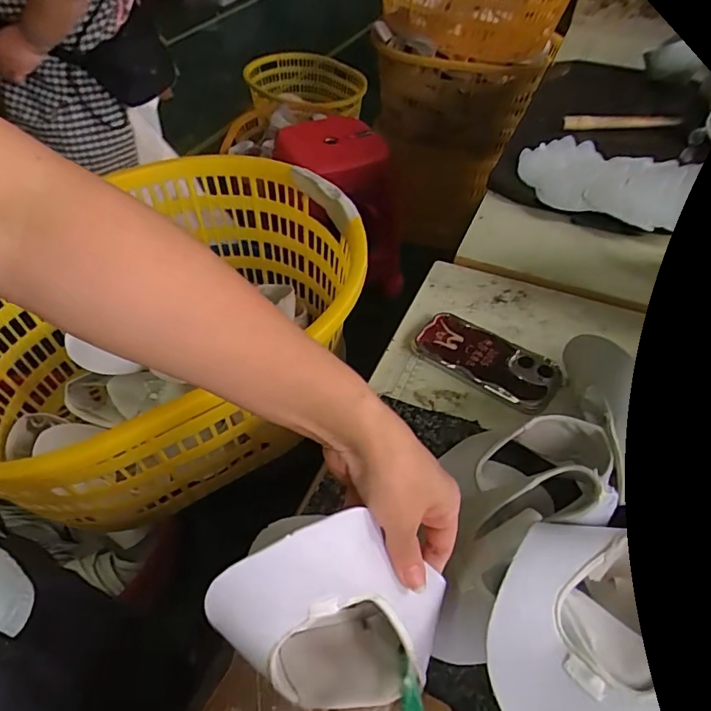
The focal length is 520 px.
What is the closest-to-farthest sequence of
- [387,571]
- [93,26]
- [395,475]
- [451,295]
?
[395,475] → [387,571] → [451,295] → [93,26]

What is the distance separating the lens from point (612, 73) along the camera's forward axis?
1.048m

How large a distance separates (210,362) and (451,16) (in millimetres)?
1440

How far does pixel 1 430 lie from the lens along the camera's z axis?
2.584 ft

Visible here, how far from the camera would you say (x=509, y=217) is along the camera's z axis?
0.792m

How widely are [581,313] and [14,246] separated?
62.1cm

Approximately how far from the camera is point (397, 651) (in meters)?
0.367

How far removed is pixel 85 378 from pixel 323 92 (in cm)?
207.0

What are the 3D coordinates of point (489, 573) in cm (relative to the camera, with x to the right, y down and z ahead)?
(9.9, 16.1, 38.1)

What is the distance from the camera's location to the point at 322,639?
370mm

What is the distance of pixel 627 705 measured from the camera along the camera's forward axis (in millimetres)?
307

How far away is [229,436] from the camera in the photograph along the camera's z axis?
0.639 meters

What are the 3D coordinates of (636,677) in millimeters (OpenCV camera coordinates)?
(174, 200, 320)

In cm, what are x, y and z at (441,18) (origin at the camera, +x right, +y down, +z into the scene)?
(22.9, -89.3, 136.4)

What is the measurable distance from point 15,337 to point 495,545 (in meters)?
0.779

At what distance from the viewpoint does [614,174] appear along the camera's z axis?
0.817 m

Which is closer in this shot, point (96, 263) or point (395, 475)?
point (96, 263)

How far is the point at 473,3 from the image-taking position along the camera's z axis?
130.5 cm

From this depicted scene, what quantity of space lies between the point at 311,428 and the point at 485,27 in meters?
1.463

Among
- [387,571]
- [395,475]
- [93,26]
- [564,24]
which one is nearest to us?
[395,475]

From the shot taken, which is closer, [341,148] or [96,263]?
[96,263]

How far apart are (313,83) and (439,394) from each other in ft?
7.428

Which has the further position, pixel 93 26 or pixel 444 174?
pixel 444 174
